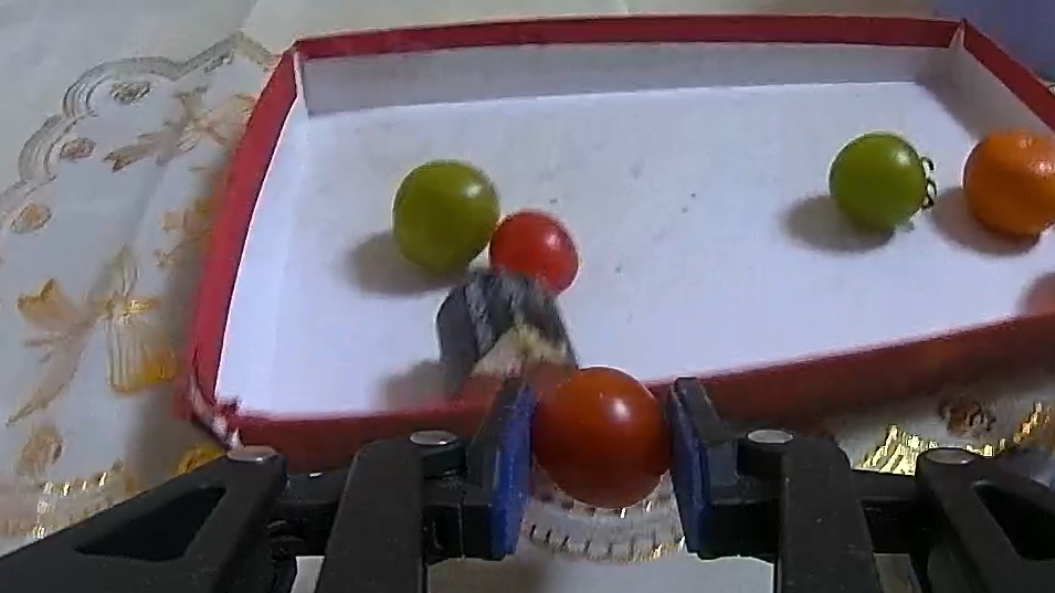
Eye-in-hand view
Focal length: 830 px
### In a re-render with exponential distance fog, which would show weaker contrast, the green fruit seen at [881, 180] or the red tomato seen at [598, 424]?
The green fruit.

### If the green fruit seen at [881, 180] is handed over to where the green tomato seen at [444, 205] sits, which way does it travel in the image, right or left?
Left.

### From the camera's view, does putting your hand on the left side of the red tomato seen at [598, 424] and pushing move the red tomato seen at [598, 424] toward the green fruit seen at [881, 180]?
Yes.

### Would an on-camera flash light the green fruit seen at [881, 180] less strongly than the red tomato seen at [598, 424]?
Yes.

